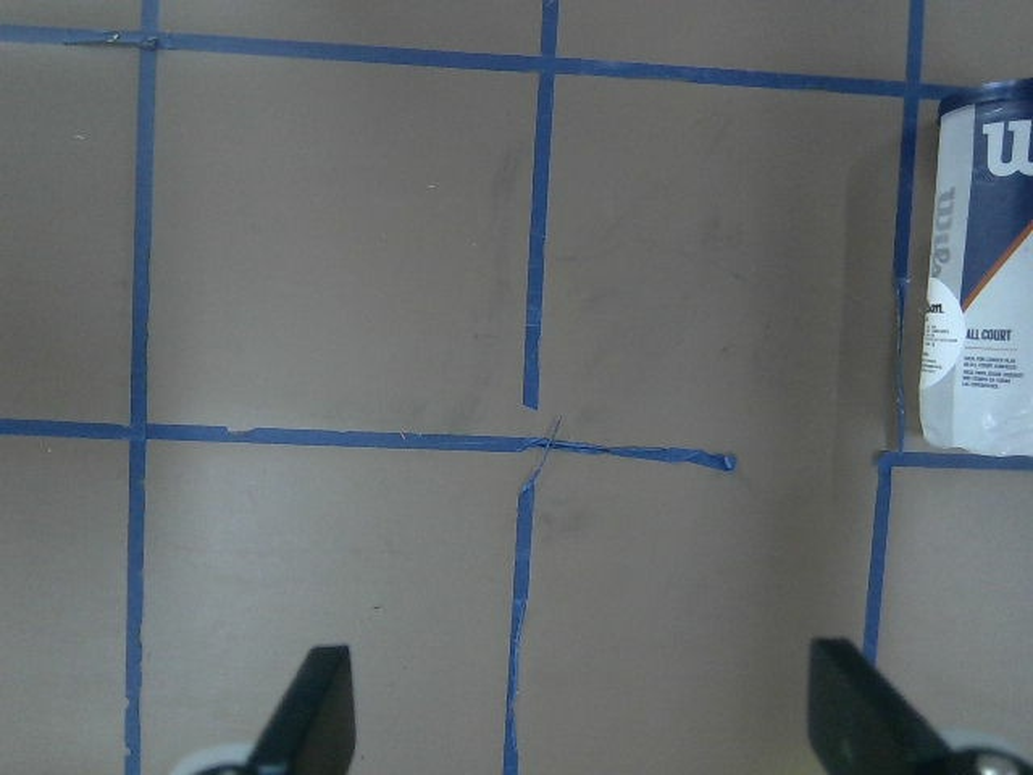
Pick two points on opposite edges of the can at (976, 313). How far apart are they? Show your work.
Actual size ≈ 21.2 cm
Endpoints: (976, 87), (976, 451)
Apparent size = 451 − 87 = 364 px
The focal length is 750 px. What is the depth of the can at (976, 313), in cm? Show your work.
Distance = focal length × actual size / apparent size = 750 × 21.2 / 364 = 43.7 cm
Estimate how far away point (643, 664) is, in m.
0.500
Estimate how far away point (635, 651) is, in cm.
49.9
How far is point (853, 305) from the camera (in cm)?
49.3
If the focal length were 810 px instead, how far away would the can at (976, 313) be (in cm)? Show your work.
Distance = focal length × actual size / apparent size = 810 × 21.2 / 364 = 47.2 cm
